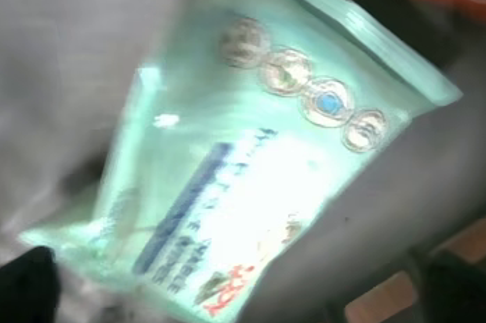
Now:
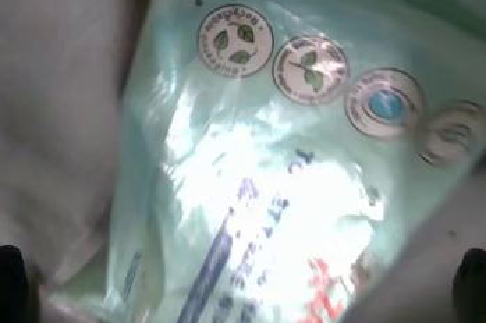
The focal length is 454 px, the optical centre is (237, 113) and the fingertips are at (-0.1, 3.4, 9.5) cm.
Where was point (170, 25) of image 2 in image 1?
[202, 24]
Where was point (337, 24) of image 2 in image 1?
[310, 45]
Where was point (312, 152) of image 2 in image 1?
[272, 129]
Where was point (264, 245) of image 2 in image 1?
[221, 197]
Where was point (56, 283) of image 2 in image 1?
[5, 236]
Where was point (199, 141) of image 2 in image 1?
[195, 109]
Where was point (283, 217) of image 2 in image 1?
[242, 177]
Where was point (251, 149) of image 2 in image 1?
[230, 121]
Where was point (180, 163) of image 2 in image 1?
[176, 124]
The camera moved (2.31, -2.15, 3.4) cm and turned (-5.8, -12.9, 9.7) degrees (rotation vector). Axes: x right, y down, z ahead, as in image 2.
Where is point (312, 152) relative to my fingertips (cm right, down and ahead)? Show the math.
Match in image 1: (272, 129)
Lens distortion: small
Without the rotation = (272, 129) rotated by (5.8, 12.9, -9.7) degrees = (377, 67)
Shift in y = 67 - 152 = -85 px
Pixels from centre = 67 - 113 = -46 px
Depth = (focal length · move down - pixels from centre · move ahead) / shift = (454 · (-2.15) - (-46) · 3.4) / (-85) = (-976.1 - (-156.4)) / (-85) = -819.7 / (-85) = 9.6 cm
Right of the camera = (x - centre x) · depth / focal length = (312 - 237) · 9.6 / 454 = 1.6 cm
Down from the camera = (y - centre y) · depth / focal length = (152 - 113) · 9.6 / 454 = 0.8 cm
From the fingertips = (right, down, depth) - fingertips = (1.6, 0.8, 9.6) - (-0.1, 3.4, 9.5) = (1.7, -2.6, 0.1) cm
Between the fingers? no
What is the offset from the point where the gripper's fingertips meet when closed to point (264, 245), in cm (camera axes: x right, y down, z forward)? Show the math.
Match in image 1: (221, 197)
Lens distortion: small
Without the rotation = (221, 197) rotated by (5.8, 12.9, -9.7) degrees = (334, 144)
Shift in y = 144 - 245 = -101 px
Pixels from centre = 144 - 113 = 31 px
Depth = (focal length · move down - pixels from centre · move ahead) / shift = (454 · (-2.15) - 31 · 3.4) / (-101) = (-976.1 - 105.4) / (-101) = -1081.5 / (-101) = 10.7 cm
Right of the camera = (x - centre x) · depth / focal length = (264 - 237) · 10.7 / 454 = 0.6 cm
Down from the camera = (y - centre y) · depth / focal length = (245 - 113) · 10.7 / 454 = 3.1 cm
From the fingertips = (right, down, depth) - fingertips = (0.6, 3.1, 10.7) - (-0.1, 3.4, 9.5) = (0.7, -0.3, 1.2) cm
Between the fingers? maybe
